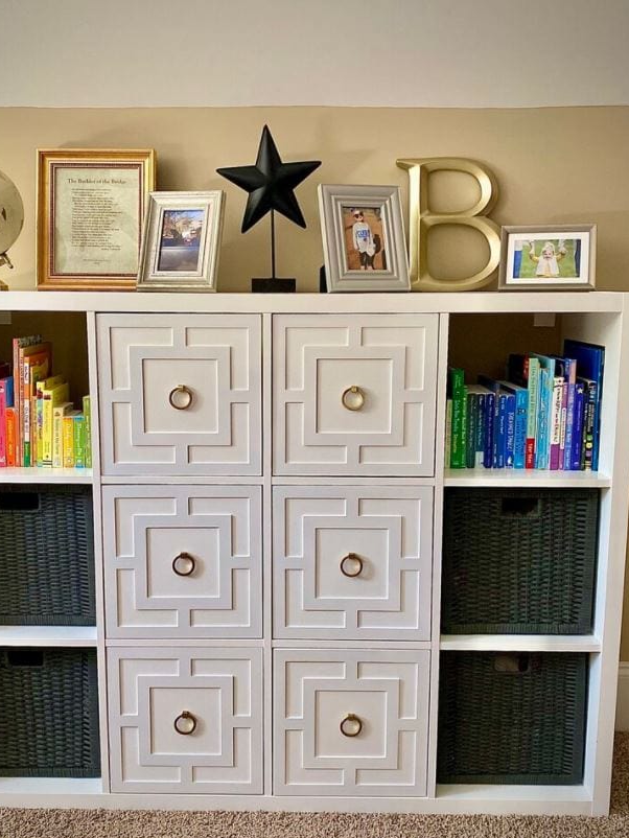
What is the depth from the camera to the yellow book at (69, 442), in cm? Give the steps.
Opposite edges: (68, 411), (68, 468)
Real size across the line of sight ≈ 12.6 cm
Size in the image = 468 − 411 = 57 px
Focal length ≈ 840 px
Distance = focal length × real size ÷ size in the image = 840 × 12.6 ÷ 57 = 185.7 cm
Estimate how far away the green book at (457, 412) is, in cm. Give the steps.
Opposite edges: (459, 368), (458, 469)
Real size across the line of sight ≈ 21.8 cm
Size in the image = √((459 − 458)² + (469 − 368)²) = 101 px
Distance = focal length × real size ÷ size in the image = 840 × 21.8 ÷ 101 = 181.3 cm
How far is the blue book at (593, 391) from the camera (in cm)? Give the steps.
Opposite edges: (589, 343), (582, 468)
Real size across the line of sight ≈ 27.3 cm
Size in the image = √((589 − 582)² + (468 − 343)²) = 125 px
Distance = focal length × real size ÷ size in the image = 840 × 27.3 ÷ 125 = 183.5 cm
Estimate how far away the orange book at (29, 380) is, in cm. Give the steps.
Opposite edges: (36, 343), (33, 465)
Real size across the line of sight ≈ 26.9 cm
Size in the image = √((36 − 33)² + (465 − 343)²) = 122 px
Distance = focal length × real size ÷ size in the image = 840 × 26.9 ÷ 122 = 185.2 cm
